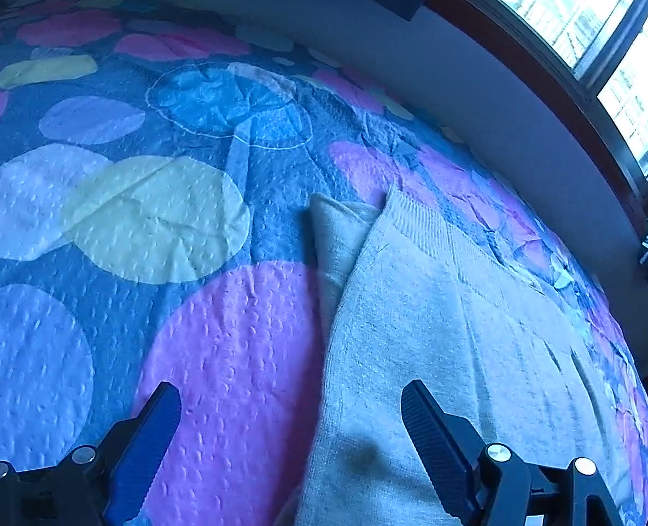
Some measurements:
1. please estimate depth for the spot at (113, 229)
Around 132mm.
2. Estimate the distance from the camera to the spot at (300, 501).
I'd estimate 93mm.
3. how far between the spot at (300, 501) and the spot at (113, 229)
roughly 138mm
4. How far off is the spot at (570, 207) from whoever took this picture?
I'd estimate 746mm.
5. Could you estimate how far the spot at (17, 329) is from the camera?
The spot at (17, 329) sits about 82mm away.
